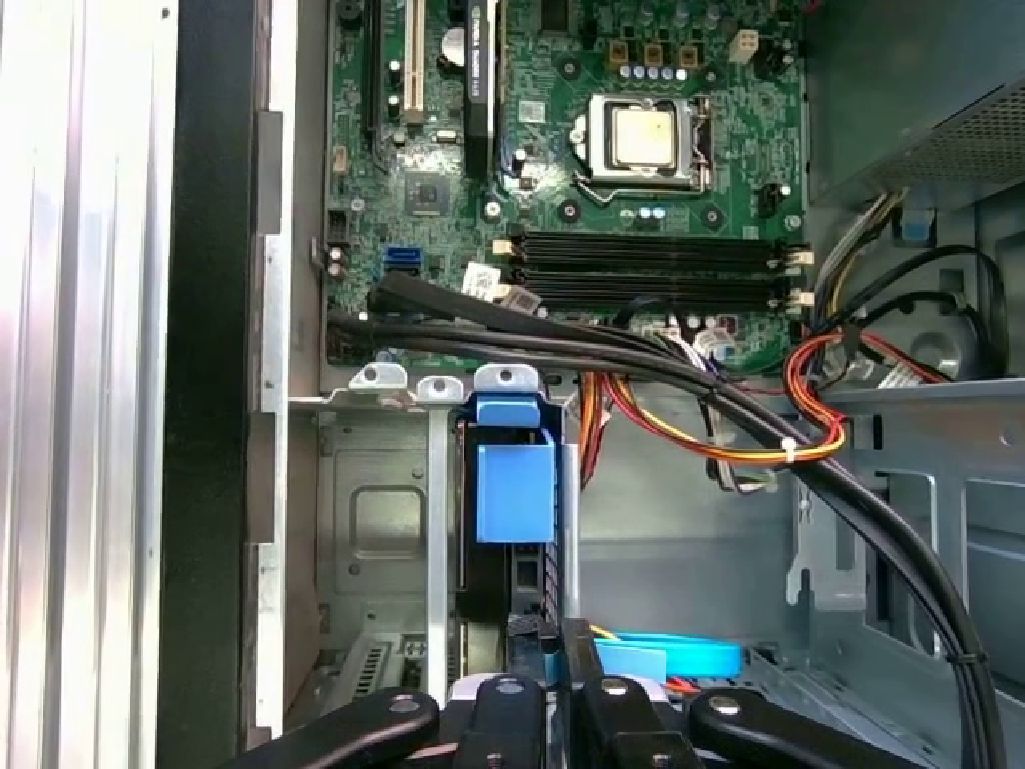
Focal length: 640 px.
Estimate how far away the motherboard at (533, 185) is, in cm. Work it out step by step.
Physical span ≈ 24.4 cm
Edge pixels: (327, 185), (801, 185)
Span in the image = 801 - 327 = 474 px
Distance from the camera = focal length · physical span / span in the image = 640 · 24.4 / 474 = 32.9 cm
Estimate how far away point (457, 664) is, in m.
0.171
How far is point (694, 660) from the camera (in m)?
0.164
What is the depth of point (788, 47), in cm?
32.9
